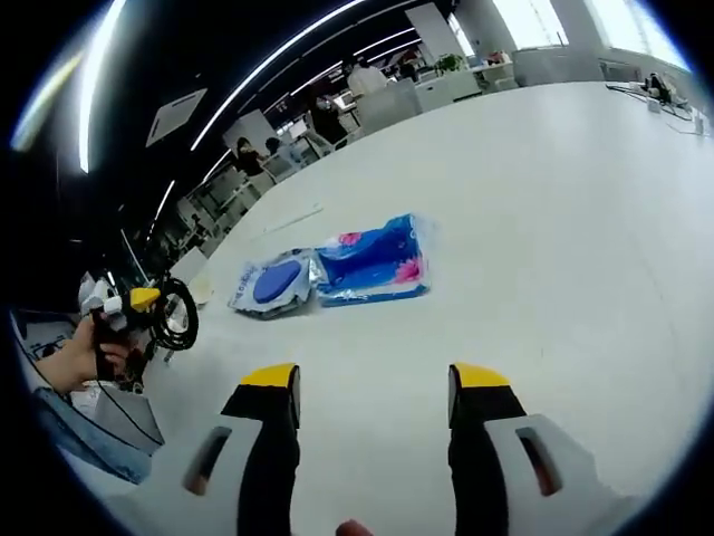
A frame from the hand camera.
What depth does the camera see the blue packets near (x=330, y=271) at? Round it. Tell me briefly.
0.27 meters from the camera.
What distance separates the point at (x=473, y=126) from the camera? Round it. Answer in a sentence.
It's 0.44 meters away.
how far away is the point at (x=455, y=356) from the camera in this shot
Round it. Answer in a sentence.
The point at (x=455, y=356) sits about 0.15 meters away.
